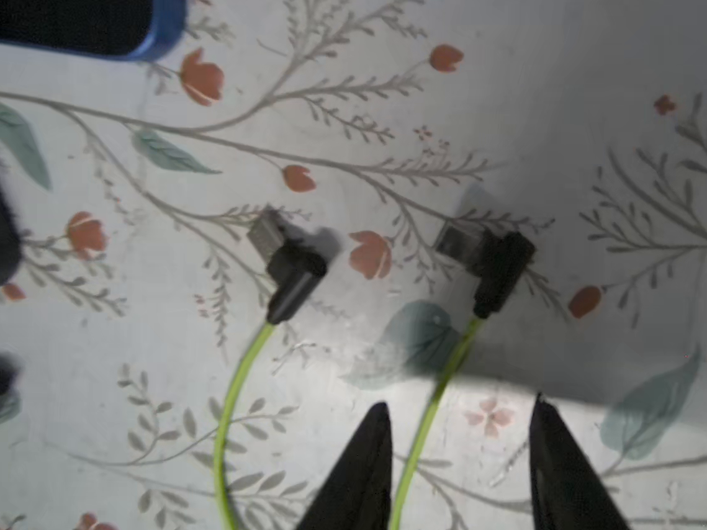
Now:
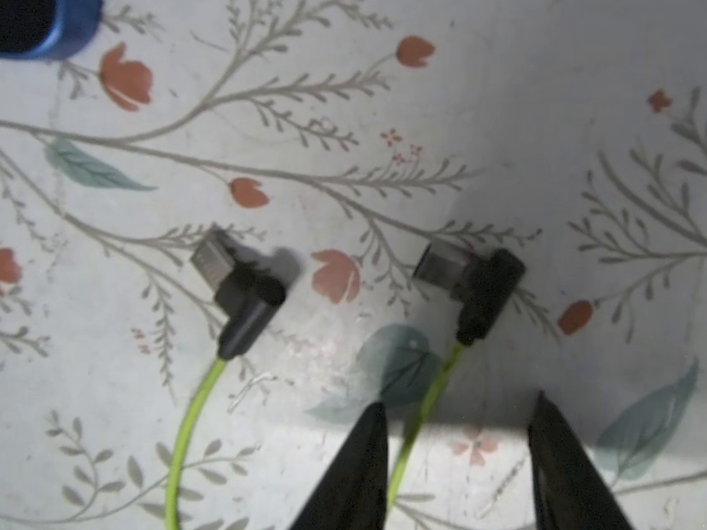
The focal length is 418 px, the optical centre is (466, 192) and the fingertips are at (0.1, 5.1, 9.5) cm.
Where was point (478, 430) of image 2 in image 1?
[493, 402]
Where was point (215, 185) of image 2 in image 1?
[270, 171]
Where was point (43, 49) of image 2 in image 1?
[136, 52]
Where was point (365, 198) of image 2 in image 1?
[398, 186]
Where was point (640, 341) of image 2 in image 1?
[645, 326]
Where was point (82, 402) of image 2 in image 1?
[149, 358]
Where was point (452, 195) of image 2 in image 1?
[474, 185]
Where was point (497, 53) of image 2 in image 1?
[518, 60]
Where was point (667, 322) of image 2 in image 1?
[671, 309]
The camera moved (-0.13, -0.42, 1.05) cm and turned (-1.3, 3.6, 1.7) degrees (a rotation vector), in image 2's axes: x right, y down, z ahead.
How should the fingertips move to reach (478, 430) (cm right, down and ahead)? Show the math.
Same point in image 1: (493, 402)
Lens distortion: small
Without the rotation = (493, 402) rotated by (1.3, -3.6, -1.7) degrees = (473, 389)
Disparity in y = 389 − 430 = -41 px
Pixels from centre = 389 − 192 = 197 px
Depth = (focal length × move down − pixels from centre × move ahead) ÷ disparity = (418 × (-0.42) − 197 × 1.05) ÷ (-41) = (-175.56 − 206.85) ÷ (-41) = -382.41 ÷ (-41) = 9.3 cm
Right of the camera ≈ 0.3 cm
Down from the camera ≈ 5.0 cm
Offset = (right, down, depth) − fingertips = (0.3, 5.0, 9.3) − (0.1, 5.1, 9.5) = (0.2, -0.1, -0.2) cm
Between the fingers? yes
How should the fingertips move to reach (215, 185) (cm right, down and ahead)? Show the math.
Same point in image 1: (270, 171)
Lens distortion: small
Without the rotation = (270, 171) rotated by (1.3, -3.6, -1.7) degrees = (236, 167)
Disparity in x = 236 − 215 = 21 px
Pixels from centre = 236 − 466 = -230 px
Depth = (focal length × move right − pixels from centre × move ahead) ÷ disparity = (418 × (-0.13) − (-230) × 1.05) ÷ 21 = (-54.34 − (-241.5)) ÷ 21 = 187.16 ÷ 21 = 8.9 cm
Right of the camera = (x − centre x) × depth ÷ focal length = (215 − 466) × 8.9 ÷ 418 = -5.3 cm
Down from the camera = (y − centre y) × depth ÷ focal length = (185 − 192) × 8.9 ÷ 418 = -0.1 cm
Offset = (right, down, depth) − fingertips = (-5.3, -0.1, 8.9) − (0.1, 5.1, 9.5) = (-5.4, -5.2, -0.6) cm
Between the fingers? no
